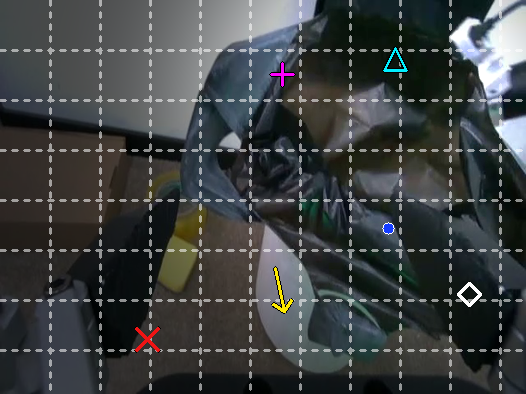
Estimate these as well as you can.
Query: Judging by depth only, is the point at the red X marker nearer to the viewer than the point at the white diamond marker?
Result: No
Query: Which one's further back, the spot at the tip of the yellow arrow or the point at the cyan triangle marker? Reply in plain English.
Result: The spot at the tip of the yellow arrow, by depth.
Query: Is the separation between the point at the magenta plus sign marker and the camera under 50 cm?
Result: Yes
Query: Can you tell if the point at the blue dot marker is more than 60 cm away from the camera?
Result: No
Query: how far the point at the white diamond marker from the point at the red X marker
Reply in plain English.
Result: About 44.8 cm, straight-line.
